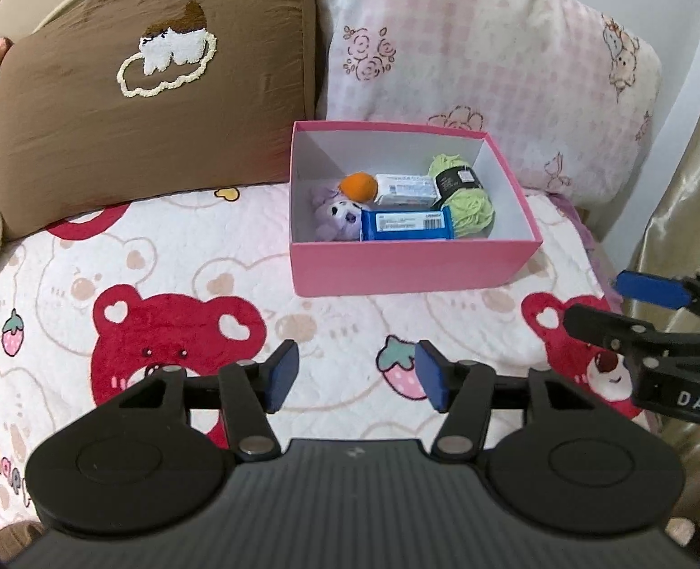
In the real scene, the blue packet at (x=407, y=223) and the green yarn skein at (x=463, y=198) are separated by 8.3 centimetres, point to point.
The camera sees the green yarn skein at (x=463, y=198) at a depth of 41.1 centimetres.
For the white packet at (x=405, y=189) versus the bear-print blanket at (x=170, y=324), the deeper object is the white packet.
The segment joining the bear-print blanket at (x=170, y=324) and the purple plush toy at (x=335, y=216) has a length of 24.4 centimetres.
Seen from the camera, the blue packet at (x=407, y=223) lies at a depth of 41.6 centimetres.
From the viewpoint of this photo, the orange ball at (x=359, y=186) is 41.7 centimetres away.
